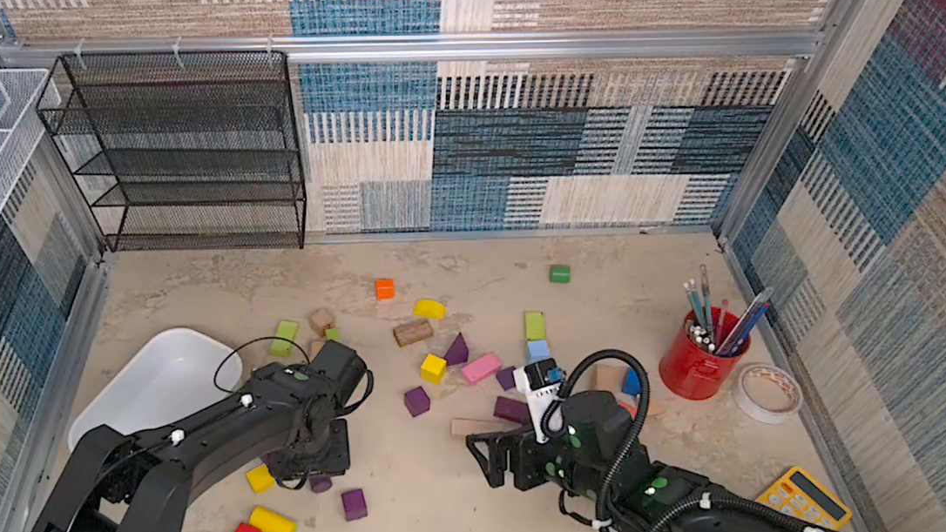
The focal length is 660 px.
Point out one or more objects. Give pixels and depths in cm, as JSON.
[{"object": "purple cube near yellow", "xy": [354, 507], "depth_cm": 89.2}, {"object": "purple triangular prism block", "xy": [459, 352], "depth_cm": 104.4}, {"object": "red pencil bucket", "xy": [699, 365], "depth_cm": 94.2}, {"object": "black wire mesh shelf", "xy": [163, 144], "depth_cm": 110.8}, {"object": "pink rectangular block", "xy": [483, 367], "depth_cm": 103.8}, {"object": "tape roll", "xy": [766, 393], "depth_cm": 101.7}]
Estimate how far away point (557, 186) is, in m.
1.203
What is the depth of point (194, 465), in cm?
50.9
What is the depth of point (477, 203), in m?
1.228
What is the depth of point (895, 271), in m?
0.862
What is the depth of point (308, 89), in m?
1.035
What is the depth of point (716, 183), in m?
1.201
